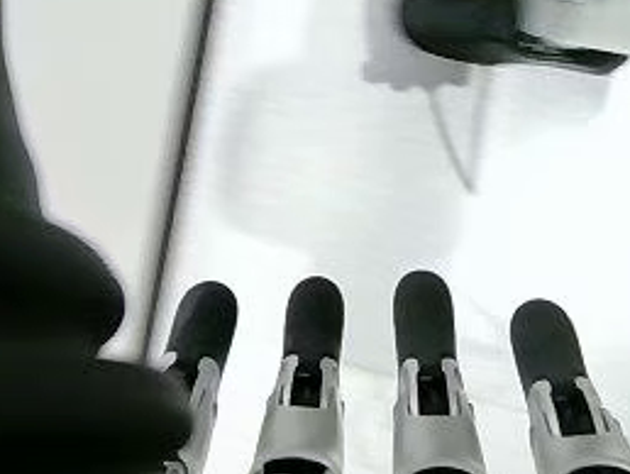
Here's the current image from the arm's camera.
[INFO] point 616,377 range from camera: 57.8 cm
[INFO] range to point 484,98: 57.1 cm
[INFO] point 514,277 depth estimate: 58.1 cm
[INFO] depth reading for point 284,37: 59.7 cm
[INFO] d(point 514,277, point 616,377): 10.3 cm
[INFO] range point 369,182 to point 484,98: 11.0 cm
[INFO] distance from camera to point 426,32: 54.8 cm
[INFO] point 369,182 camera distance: 59.7 cm
